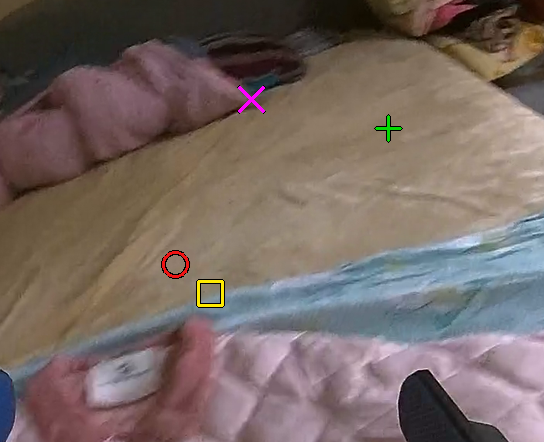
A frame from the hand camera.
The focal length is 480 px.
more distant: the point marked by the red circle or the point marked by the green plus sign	The point marked by the green plus sign
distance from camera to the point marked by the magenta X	1332 millimetres
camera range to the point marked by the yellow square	648 millimetres
